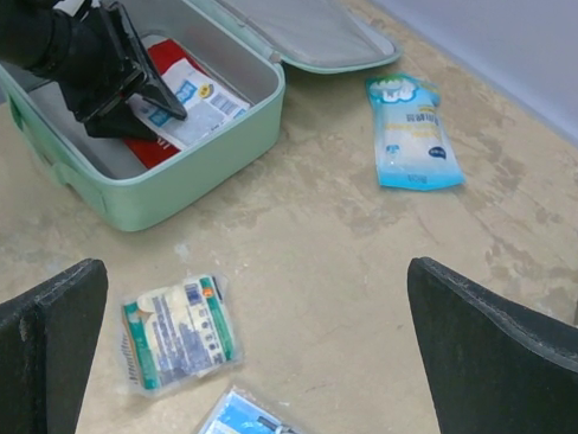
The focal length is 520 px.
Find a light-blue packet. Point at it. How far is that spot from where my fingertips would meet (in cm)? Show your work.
Where the fingertips would meet: pixel (256, 267), depth ≈ 15.0 cm
Light-blue packet: pixel (413, 153), depth ≈ 56.7 cm
Ahead = object depth − fingertip depth = 56.7 − 15.0 = 41.7 cm
Right of the fingertips ≈ 16.9 cm
Down from the fingertips ≈ -8.3 cm
Straight-line distance = √(ahead² + right² + down²) = √(41.7² + 16.9² + (-8.3)²) = 45.8 cm
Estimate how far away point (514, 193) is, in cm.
55.9
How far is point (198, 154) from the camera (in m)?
0.471
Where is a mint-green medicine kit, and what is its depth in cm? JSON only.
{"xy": [246, 16], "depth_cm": 55.9}
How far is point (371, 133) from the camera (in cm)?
59.8
